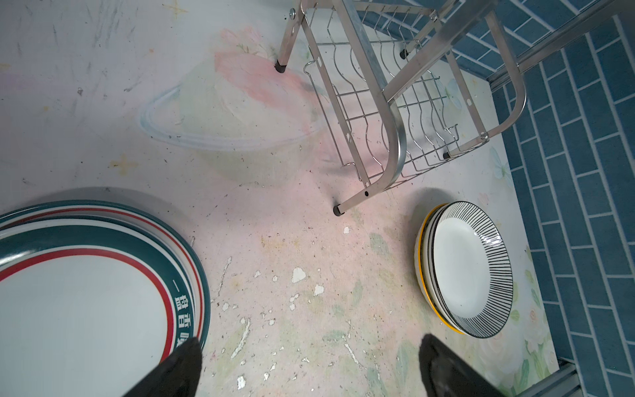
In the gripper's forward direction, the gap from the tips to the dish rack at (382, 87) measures 16.6 cm.
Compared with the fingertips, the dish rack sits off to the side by 6.6 cm to the right.
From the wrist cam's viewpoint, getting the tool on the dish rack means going up.
